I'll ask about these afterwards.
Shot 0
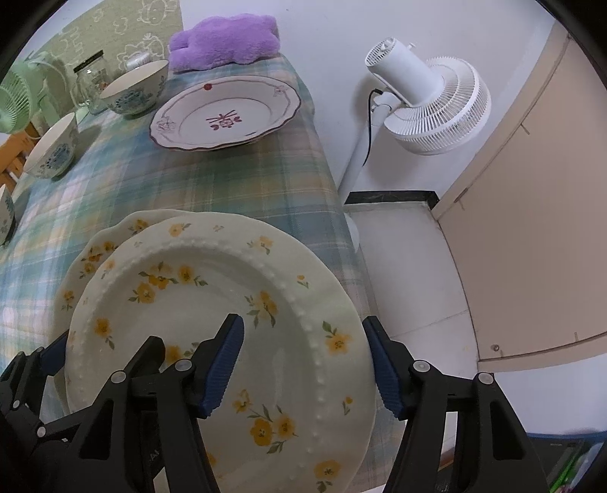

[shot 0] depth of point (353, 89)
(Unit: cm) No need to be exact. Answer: Around 51 centimeters.
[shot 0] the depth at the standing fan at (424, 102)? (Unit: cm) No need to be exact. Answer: Around 36 centimeters.
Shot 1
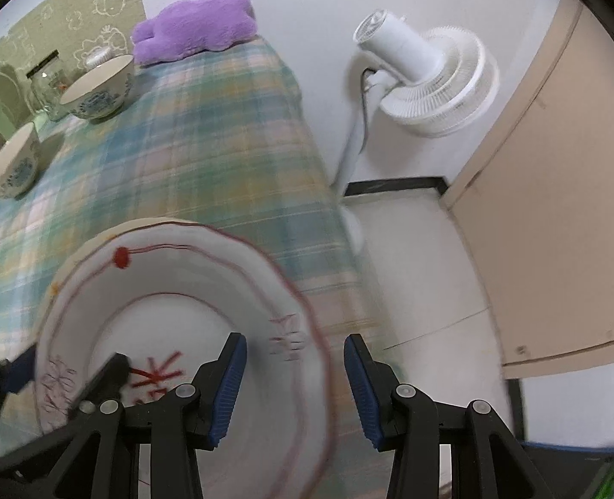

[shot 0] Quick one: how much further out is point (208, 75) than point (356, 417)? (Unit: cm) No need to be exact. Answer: Around 22 centimeters.
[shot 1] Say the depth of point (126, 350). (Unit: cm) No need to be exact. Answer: Around 12 centimeters.
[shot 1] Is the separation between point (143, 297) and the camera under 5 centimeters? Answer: No.
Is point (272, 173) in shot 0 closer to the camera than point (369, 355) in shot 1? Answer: No.
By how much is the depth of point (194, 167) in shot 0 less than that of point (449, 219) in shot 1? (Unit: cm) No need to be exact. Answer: 91 centimeters.
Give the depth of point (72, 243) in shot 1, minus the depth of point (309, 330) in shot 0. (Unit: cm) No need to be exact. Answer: 8 centimeters.
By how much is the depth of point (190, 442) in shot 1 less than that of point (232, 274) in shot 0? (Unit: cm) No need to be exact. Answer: 7 centimeters.
